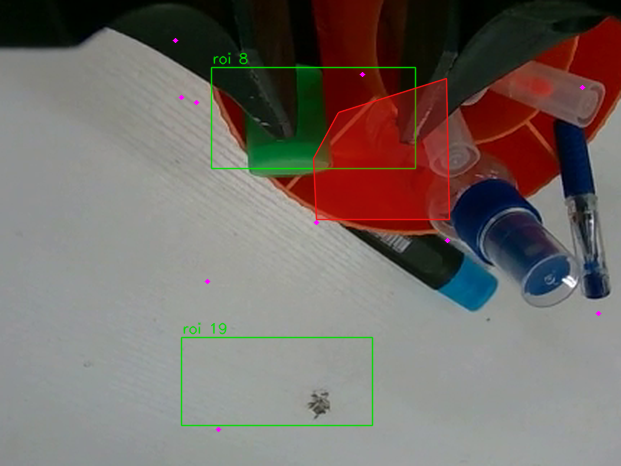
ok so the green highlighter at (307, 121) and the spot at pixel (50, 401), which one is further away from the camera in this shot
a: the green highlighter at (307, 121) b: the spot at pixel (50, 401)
b
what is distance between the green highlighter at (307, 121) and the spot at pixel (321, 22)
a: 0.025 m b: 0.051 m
b
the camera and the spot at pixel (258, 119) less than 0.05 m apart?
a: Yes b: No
b
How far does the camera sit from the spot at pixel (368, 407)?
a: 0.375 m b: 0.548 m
a
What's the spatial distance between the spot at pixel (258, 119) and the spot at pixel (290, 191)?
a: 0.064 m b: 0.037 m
a
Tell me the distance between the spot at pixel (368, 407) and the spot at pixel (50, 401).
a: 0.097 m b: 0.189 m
b
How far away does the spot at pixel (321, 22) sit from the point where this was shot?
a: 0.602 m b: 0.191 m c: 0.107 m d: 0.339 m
b
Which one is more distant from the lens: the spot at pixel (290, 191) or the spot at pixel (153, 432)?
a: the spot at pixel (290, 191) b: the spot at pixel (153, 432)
b
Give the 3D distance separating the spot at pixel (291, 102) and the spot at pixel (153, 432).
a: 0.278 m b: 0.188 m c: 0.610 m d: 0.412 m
a
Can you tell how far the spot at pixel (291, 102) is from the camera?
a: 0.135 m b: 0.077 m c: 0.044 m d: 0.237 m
a
